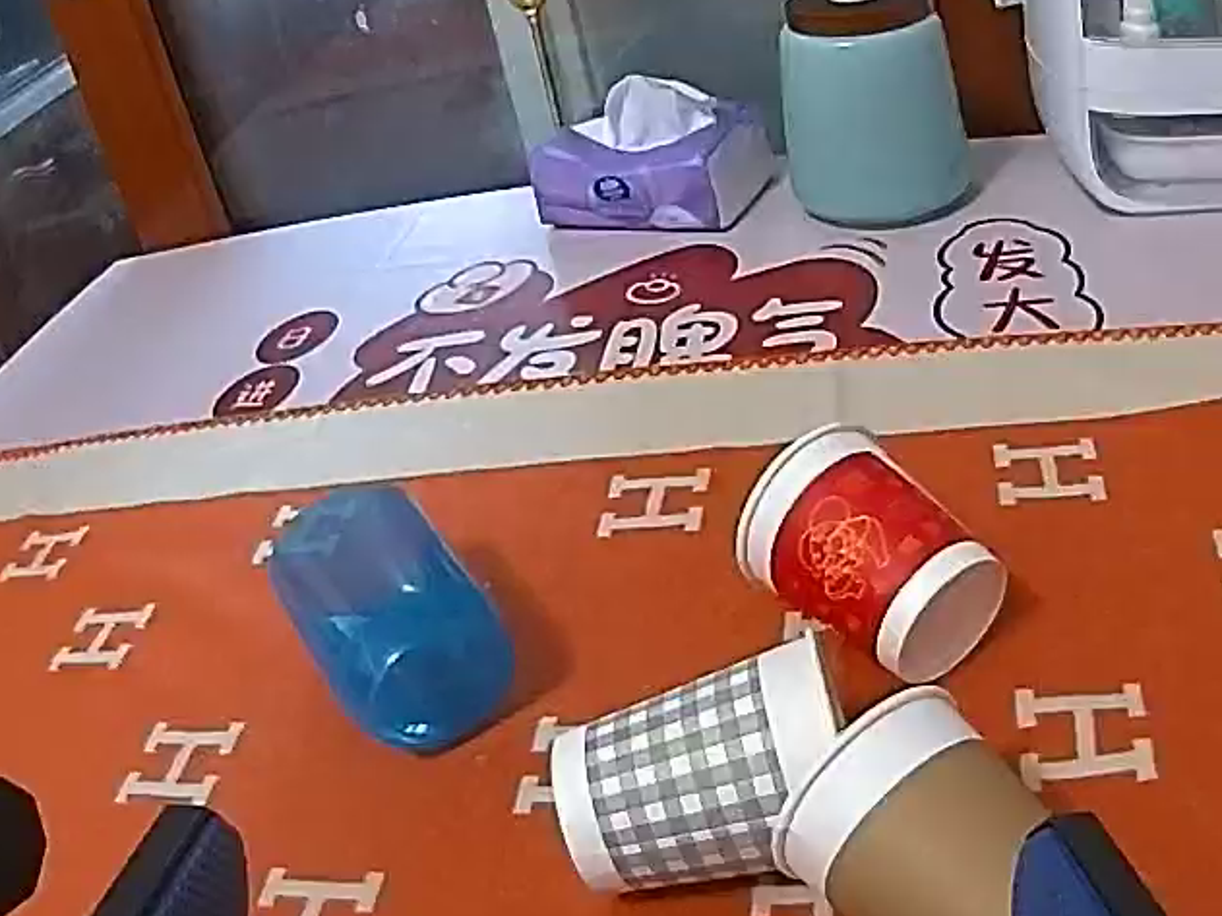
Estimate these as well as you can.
In the camera view, does sliding the teal canister away from the blue cup at (388, 609) mean moving it right or left?
Answer: right
Project the centers of the blue cup at (388, 609) and the teal canister onto the image's horizontal axis. Which end of the resulting interval, right or left, comes from the teal canister?
Answer: right
If this photo were printed as a transparency, would the red cup at (841, 531) appear on the right or left when viewed face-up?
Answer: right
Sorting items by how far they are from the camera, farthest first, does the teal canister come after the red cup at (841, 531)?
Answer: no
